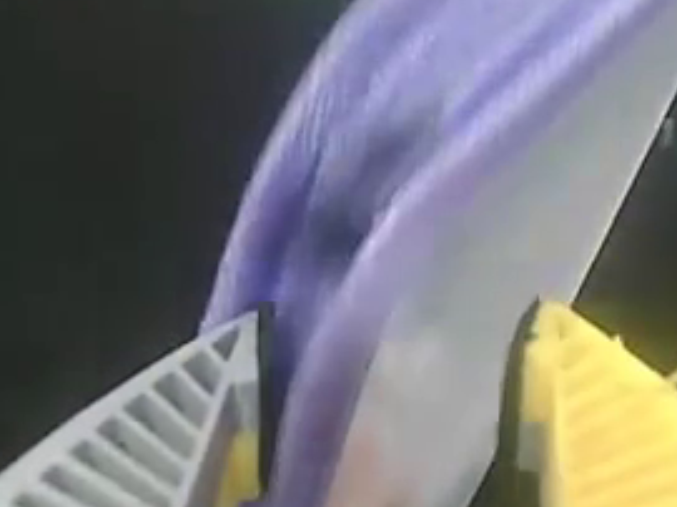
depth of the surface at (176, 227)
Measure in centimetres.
42.1
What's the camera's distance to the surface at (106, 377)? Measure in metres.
0.368
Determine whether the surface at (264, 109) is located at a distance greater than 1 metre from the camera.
No
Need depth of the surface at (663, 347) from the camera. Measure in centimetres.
41.5
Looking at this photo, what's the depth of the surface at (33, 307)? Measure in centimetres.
38.5
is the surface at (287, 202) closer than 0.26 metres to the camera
Yes
